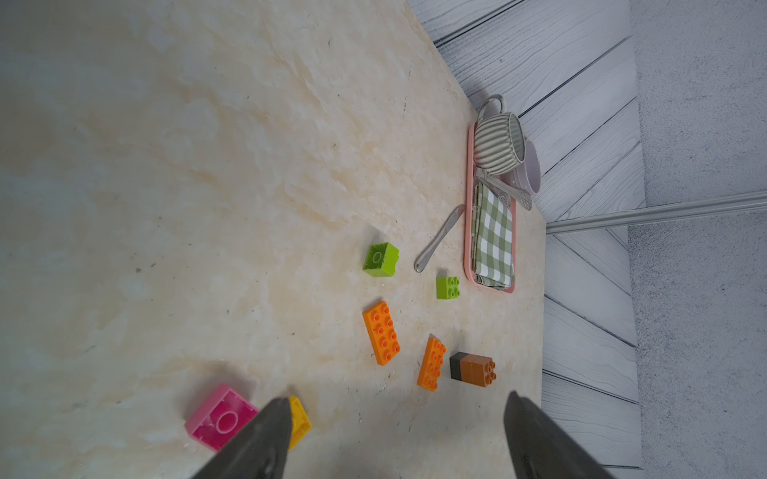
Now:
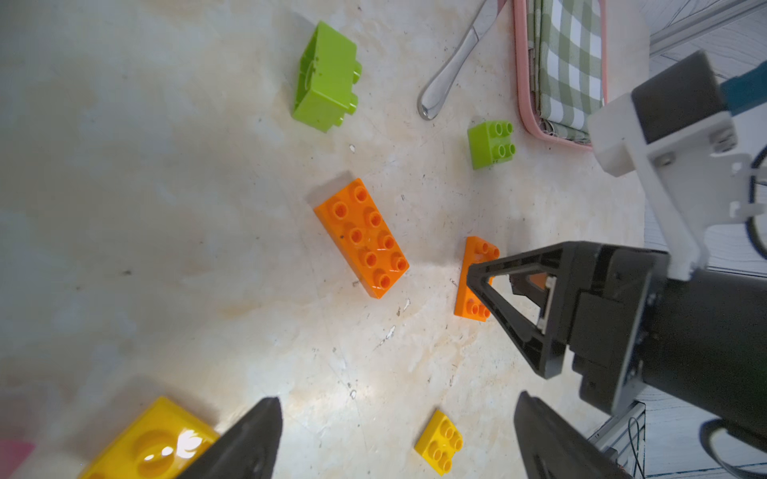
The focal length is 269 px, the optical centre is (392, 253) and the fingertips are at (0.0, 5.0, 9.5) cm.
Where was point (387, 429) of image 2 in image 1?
[372, 450]
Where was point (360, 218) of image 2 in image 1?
[383, 321]
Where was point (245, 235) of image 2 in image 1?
[335, 323]
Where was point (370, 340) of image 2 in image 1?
[373, 390]
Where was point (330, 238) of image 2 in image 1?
[366, 329]
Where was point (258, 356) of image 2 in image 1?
[326, 386]
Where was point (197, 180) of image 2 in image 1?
[324, 296]
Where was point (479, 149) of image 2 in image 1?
[441, 290]
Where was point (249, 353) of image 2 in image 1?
[323, 383]
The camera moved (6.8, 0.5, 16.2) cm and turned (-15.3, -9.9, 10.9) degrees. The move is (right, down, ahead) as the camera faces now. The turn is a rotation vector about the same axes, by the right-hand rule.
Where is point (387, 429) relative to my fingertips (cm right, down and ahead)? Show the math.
Same point in image 1: (372, 450)
Lens distortion: small, but non-square pixels can throw off triangulation
Depth by eye ≈ 18.3 cm
Right of the camera ≈ -0.4 cm
Down from the camera ≈ 11.2 cm
Offset = (right, down, depth) - fingertips = (-0.4, 11.2, 18.3) - (0.0, 5.0, 9.5) = (-0.4, 6.2, 8.8) cm
Between the fingers? no
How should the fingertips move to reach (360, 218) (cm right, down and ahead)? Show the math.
Same point in image 1: (383, 321)
Lens distortion: small
Without the rotation = (383, 321) rotated by (15.3, 9.9, -10.9) degrees = (435, 244)
Shift in x = 435 - 360 = 75 px
Pixels from centre = 435 - 392 = 43 px
Depth = (focal length · move right - pixels from centre · move ahead) / shift = (269 · 6.8 - 43 · 16.2) / 75 = (1829.2 - 696.6) / 75 = 1132.6 / 75 = 15.1 cm
Right of the camera ≈ -1.8 cm
Down from the camera ≈ -1.8 cm
Offset = (right, down, depth) - fingertips = (-1.8, -1.8, 15.1) - (0.0, 5.0, 9.5) = (-1.8, -6.8, 5.6) cm
Between the fingers? no
